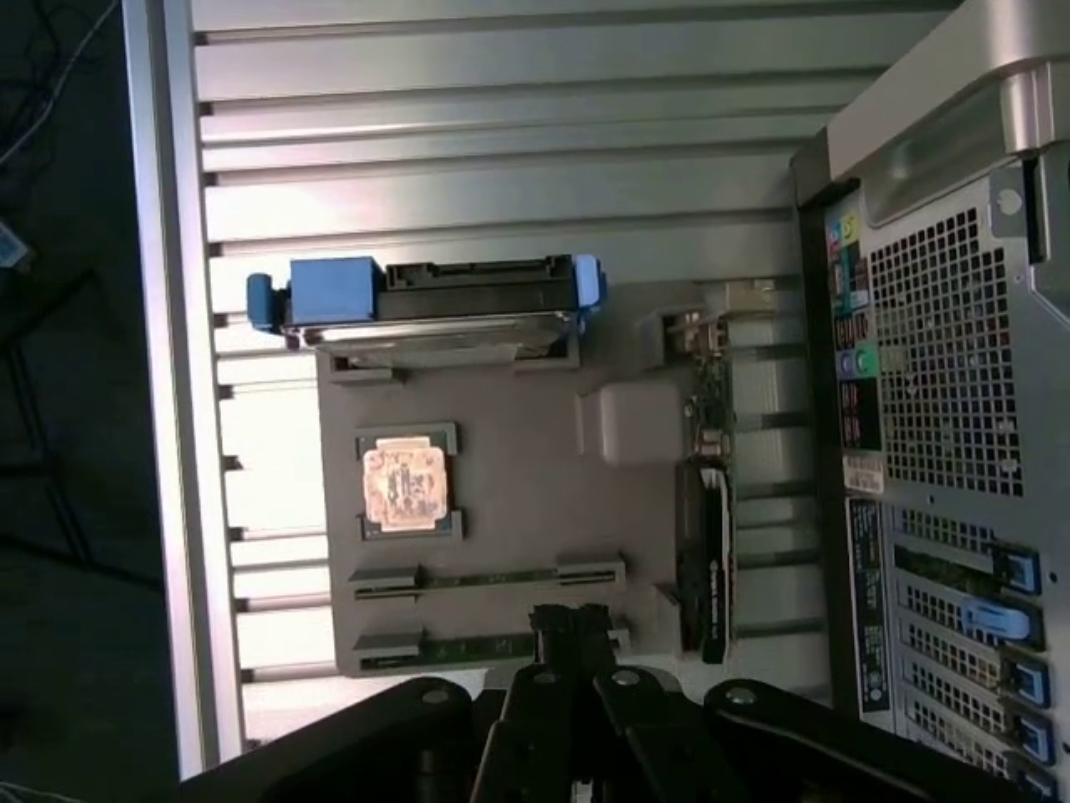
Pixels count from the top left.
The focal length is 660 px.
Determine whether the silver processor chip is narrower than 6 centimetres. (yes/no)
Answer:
Yes.
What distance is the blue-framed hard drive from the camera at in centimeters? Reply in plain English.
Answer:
Depth: 21.5 centimetres.
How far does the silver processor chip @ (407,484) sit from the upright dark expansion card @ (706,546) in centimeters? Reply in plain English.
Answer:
Around 15.4 centimetres.
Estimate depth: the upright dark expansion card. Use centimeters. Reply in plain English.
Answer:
29.4 centimetres or so.
